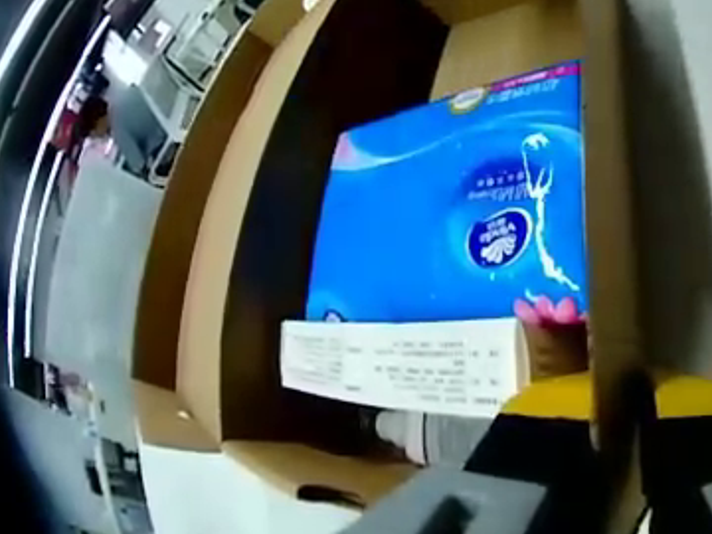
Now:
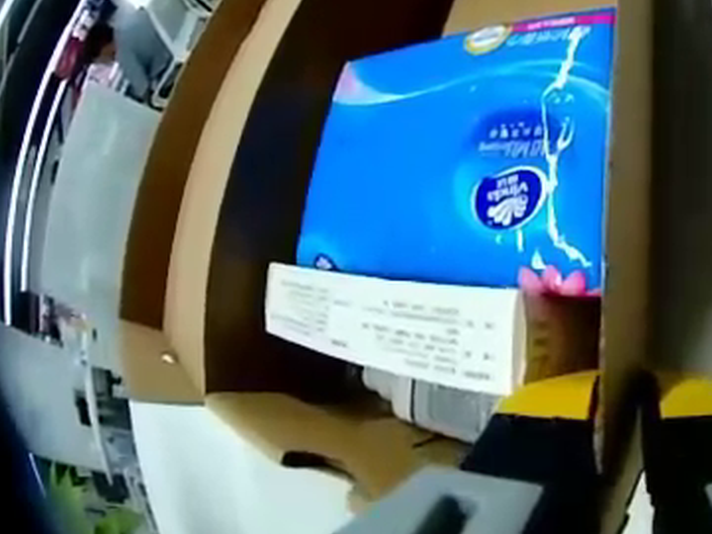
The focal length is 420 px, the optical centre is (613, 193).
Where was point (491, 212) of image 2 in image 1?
[484, 252]
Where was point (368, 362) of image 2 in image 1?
[382, 403]
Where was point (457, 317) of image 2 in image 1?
[462, 349]
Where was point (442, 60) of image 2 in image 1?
[430, 122]
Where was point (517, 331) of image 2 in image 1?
[519, 355]
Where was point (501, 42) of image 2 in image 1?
[481, 101]
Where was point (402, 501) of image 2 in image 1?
[404, 502]
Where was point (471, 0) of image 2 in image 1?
[453, 66]
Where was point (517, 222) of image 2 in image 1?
[508, 259]
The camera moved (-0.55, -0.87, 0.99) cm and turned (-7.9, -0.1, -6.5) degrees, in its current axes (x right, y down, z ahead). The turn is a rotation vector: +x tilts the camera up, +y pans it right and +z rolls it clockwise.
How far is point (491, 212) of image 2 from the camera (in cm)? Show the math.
Same point in image 1: (484, 252)
Lens distortion: small
With the camera's turn undone = (484, 252) rotated by (7.9, 0.1, 6.5) degrees = (483, 179)
Shift in y = 179 - 212 = -33 px
Pixels from centre = 179 - 193 = -14 px
Depth = (focal length · move down - pixels from centre · move ahead) / shift = (420 · (-0.87) - (-14) · 0.99) / (-33) = (-365.4 - (-13.86)) / (-33) = -351.54 / (-33) = 10.7 cm
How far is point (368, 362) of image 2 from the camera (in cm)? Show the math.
Same point in image 1: (382, 403)
Lens distortion: too large to triangulate
Depth ≈ 10.3 cm
